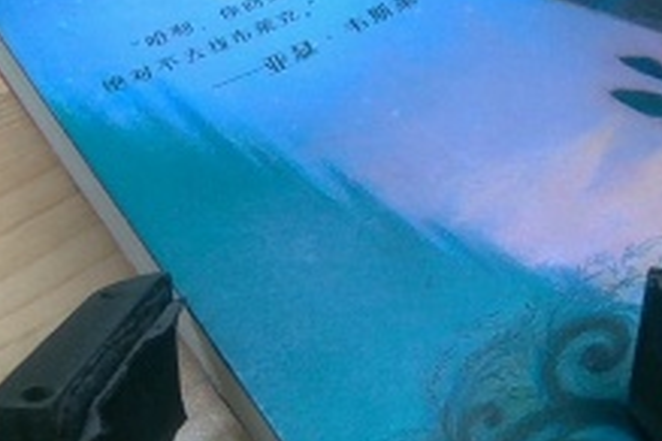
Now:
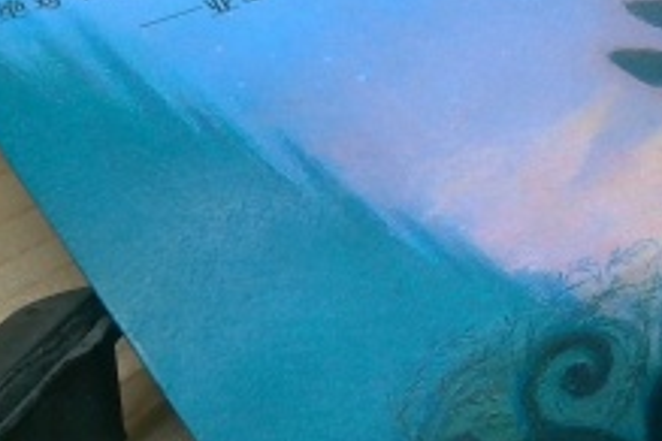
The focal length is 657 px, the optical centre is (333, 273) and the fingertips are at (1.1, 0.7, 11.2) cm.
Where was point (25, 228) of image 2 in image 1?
[105, 271]
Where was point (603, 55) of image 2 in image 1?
[605, 92]
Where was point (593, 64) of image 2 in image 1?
[598, 99]
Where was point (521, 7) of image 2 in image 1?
[532, 56]
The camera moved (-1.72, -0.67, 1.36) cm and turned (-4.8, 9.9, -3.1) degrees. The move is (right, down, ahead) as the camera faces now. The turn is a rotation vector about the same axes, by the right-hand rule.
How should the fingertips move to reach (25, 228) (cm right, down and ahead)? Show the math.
Match in image 1: (105, 271)
Lens distortion: small
With the camera's turn undone = (105, 271) rotated by (4.8, -9.9, 3.1) degrees = (-31, 197)
Shift in x = -31 - 25 = -56 px
Pixels from centre = -31 - 333 = -364 px
Depth = (focal length · move right - pixels from centre · move ahead) / shift = (657 · (-1.72) - (-364) · 1.36) / (-56) = (-1130.04 - (-495.04)) / (-56) = -635 / (-56) = 11.3 cm
Right of the camera = (x - centre x) · depth / focal length = (25 - 333) · 11.3 / 657 = -5.3 cm
Down from the camera = (y - centre y) · depth / focal length = (228 - 273) · 11.3 / 657 = -0.8 cm
Offset = (right, down, depth) - fingertips = (-5.3, -0.8, 11.3) - (1.1, 0.7, 11.2) = (-6.4, -1.5, 0.1) cm
Between the fingers? no
